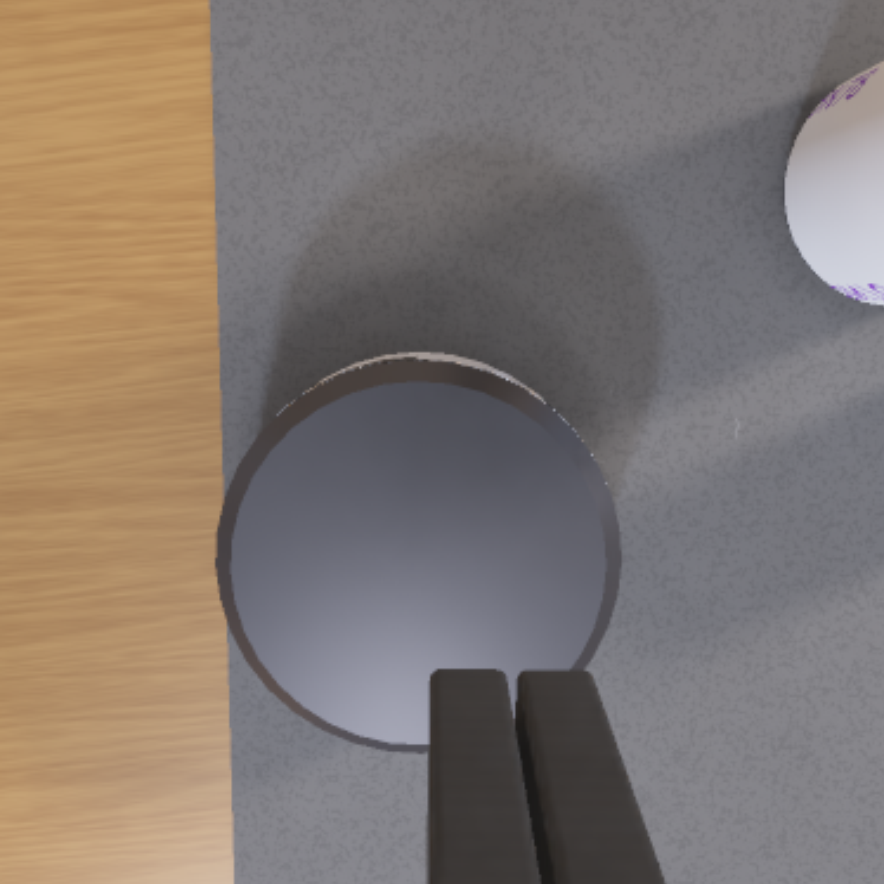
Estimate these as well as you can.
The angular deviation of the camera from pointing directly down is 9 degrees.
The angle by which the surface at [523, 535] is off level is 0 degrees.
